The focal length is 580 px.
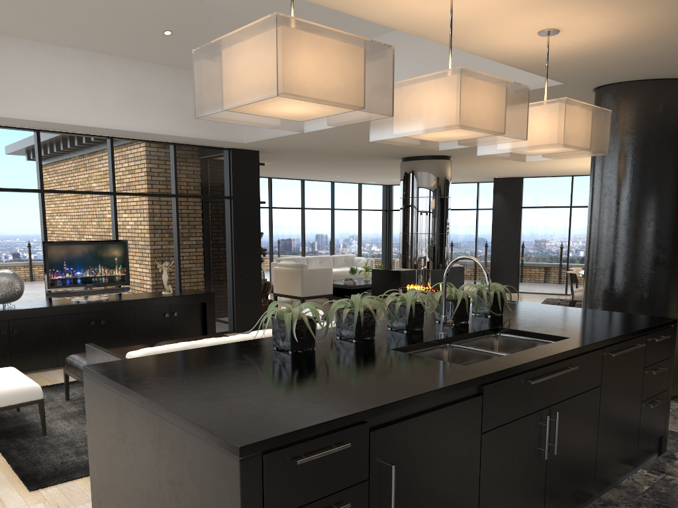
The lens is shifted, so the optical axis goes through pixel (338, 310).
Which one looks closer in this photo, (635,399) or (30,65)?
(635,399)

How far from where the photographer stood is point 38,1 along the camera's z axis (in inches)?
220

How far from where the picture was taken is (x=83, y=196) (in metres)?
7.28

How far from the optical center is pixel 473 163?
1057 centimetres

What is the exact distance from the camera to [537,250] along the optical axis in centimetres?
1380

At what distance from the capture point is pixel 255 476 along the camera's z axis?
1.55m

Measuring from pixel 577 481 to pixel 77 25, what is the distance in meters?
6.28

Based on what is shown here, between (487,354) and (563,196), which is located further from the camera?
(563,196)

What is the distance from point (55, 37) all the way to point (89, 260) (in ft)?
7.95

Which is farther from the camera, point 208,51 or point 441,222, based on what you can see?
point 441,222

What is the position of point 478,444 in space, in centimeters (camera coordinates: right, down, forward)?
(54, 52, 225)

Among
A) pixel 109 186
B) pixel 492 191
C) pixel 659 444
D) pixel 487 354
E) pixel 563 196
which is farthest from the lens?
pixel 492 191

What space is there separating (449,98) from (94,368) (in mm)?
1858

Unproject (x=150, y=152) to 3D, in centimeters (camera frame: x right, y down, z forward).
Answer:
(-251, -210, 779)

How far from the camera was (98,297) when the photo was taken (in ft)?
23.2

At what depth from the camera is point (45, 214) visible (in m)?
6.97

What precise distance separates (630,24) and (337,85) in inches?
85.9

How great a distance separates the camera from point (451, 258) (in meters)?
16.0

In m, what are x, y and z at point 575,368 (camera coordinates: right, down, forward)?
(1.08, 0.27, 2.67)

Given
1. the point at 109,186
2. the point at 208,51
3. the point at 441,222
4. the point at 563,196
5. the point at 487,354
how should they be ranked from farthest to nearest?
the point at 563,196, the point at 441,222, the point at 109,186, the point at 487,354, the point at 208,51

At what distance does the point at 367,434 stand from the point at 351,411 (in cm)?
10

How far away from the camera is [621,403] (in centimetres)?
312

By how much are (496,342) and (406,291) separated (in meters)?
6.68
